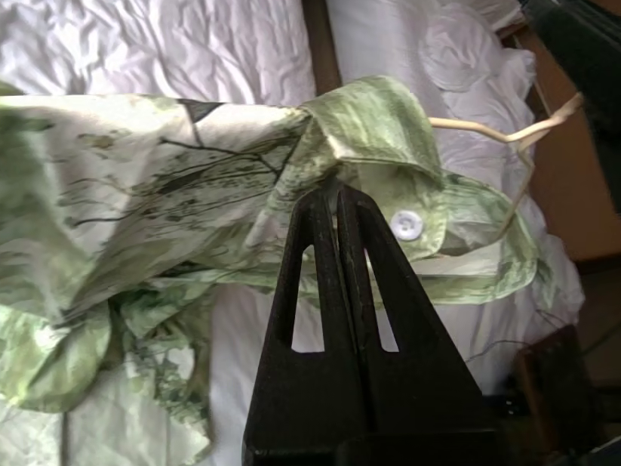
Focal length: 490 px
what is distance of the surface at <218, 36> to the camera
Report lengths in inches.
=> The distance from the camera to the surface at <218, 36> is 36.2 in.
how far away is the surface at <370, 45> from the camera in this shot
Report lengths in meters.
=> Seen from the camera, the surface at <370, 45> lies at a depth of 1.743 m.
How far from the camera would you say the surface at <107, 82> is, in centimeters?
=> The surface at <107, 82> lies at roughly 70.6 cm from the camera.
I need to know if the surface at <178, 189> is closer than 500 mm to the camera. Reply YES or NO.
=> YES
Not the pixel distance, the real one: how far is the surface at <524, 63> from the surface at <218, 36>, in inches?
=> The direct distance between the surface at <524, 63> and the surface at <218, 36> works out to 56.8 in.
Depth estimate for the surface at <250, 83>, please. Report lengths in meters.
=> The distance from the camera to the surface at <250, 83> is 0.952 m.
